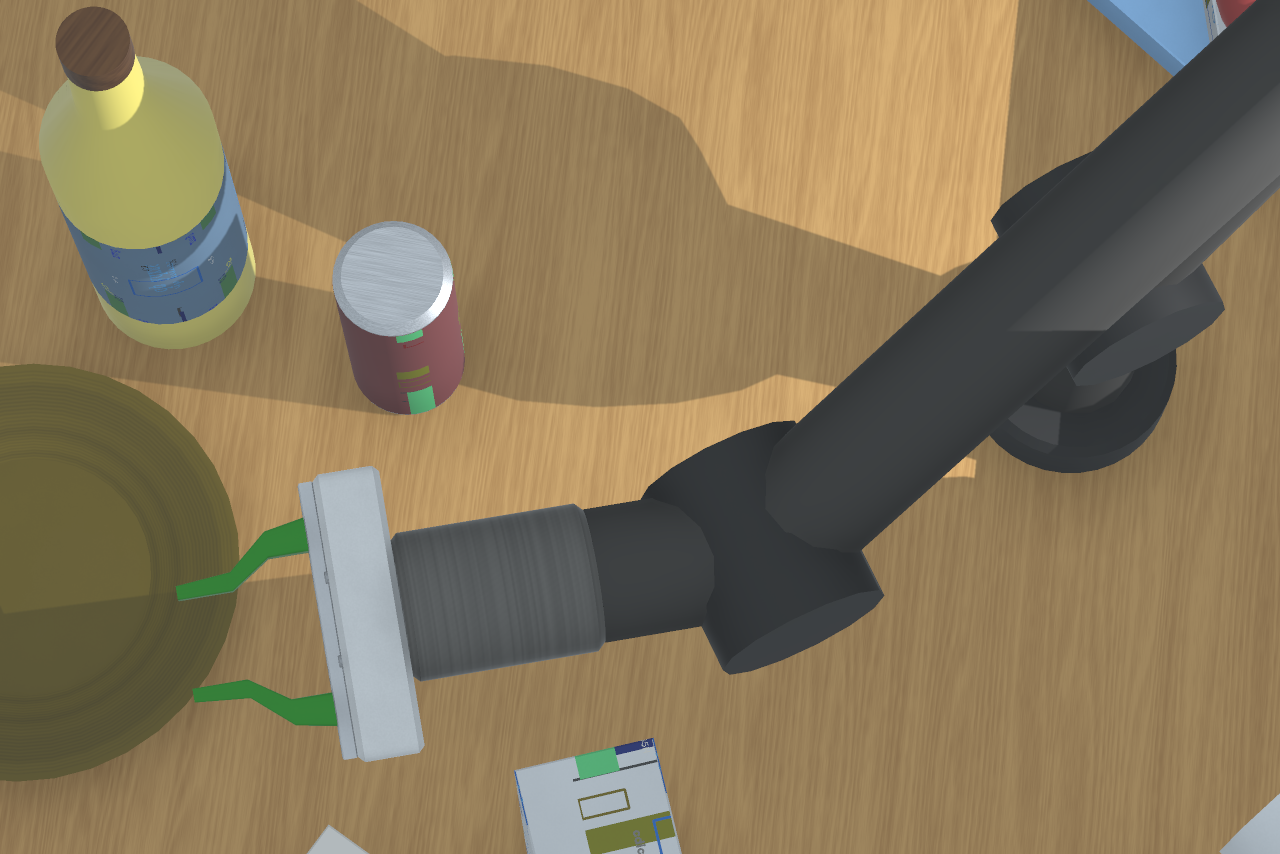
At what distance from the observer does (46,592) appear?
73.47 inches

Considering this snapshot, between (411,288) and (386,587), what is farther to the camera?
(411,288)

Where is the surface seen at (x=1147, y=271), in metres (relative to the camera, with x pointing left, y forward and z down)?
(-0.195, 1.554, -0.060)

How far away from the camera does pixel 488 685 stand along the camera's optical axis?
6.097 ft

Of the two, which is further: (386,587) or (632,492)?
(632,492)

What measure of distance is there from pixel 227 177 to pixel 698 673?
31.6cm

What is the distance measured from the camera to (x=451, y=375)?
1866 mm

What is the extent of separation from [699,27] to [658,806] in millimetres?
465

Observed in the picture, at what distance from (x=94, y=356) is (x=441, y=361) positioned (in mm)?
180

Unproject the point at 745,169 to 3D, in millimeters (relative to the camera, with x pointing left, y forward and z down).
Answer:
(-50, 1926, -123)

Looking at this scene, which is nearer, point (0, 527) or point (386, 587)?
point (386, 587)

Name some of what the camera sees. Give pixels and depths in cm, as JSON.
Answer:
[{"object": "can", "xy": [400, 316], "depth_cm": 176.6}]

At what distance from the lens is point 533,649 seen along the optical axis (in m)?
1.621

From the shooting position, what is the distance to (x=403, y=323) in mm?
1766

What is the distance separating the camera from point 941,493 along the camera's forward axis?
6.178 feet

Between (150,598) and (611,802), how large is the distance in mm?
321

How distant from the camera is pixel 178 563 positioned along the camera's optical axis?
1.864m

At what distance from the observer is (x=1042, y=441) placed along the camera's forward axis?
1.854 m
